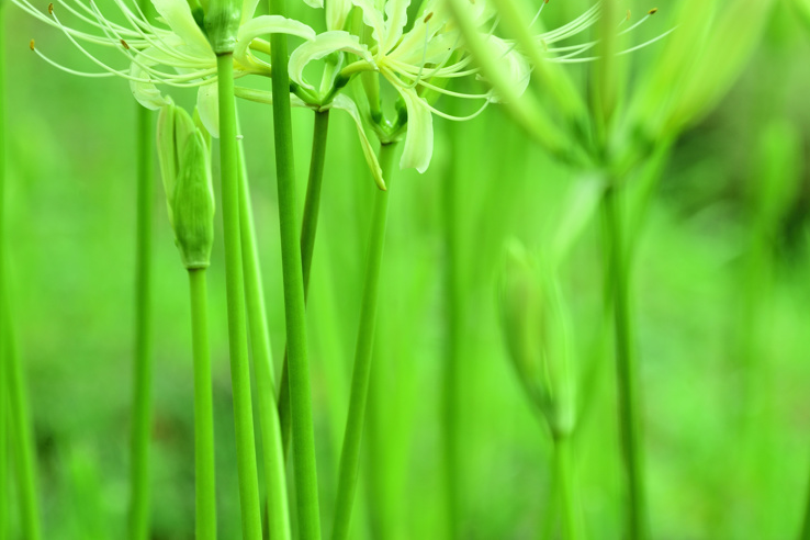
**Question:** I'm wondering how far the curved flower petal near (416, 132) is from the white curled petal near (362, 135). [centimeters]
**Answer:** 1.7 centimetres.

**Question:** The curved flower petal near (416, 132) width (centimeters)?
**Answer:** 0.9 centimetres.

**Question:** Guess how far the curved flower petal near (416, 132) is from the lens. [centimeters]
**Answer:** 40.0 centimetres.

